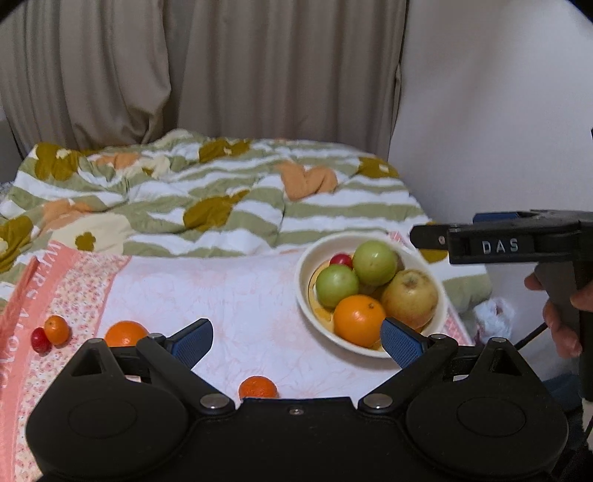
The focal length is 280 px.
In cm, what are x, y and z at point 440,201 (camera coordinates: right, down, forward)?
(56.9, -22.8, 98.5)

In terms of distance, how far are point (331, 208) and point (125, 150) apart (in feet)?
3.27

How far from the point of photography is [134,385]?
6.1 cm

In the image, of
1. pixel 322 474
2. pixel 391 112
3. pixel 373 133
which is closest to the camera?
pixel 322 474

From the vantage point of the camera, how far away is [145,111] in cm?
97.9

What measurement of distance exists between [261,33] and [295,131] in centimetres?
55.8

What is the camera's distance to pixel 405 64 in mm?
1009

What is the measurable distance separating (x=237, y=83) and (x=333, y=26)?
1.780 feet

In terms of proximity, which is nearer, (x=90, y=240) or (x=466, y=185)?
(x=90, y=240)

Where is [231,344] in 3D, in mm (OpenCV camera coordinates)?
(-73, 95, 291)

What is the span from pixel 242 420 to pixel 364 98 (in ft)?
4.96

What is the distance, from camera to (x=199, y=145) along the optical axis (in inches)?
41.94

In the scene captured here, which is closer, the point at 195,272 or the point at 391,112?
the point at 195,272

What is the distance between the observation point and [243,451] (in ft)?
0.15

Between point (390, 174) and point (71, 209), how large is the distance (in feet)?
3.95

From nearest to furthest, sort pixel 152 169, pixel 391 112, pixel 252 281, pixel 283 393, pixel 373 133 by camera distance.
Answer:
pixel 283 393
pixel 252 281
pixel 152 169
pixel 391 112
pixel 373 133

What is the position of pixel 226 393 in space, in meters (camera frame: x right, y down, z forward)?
(-0.071, 0.135, 0.249)

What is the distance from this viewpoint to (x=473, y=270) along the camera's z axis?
21.70 inches

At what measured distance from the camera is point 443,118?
87.0 centimetres

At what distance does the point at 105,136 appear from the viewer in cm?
101.9

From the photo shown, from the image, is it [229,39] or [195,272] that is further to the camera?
[229,39]

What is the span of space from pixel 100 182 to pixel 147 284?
73.5 centimetres

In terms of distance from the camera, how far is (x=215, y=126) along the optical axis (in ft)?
4.16
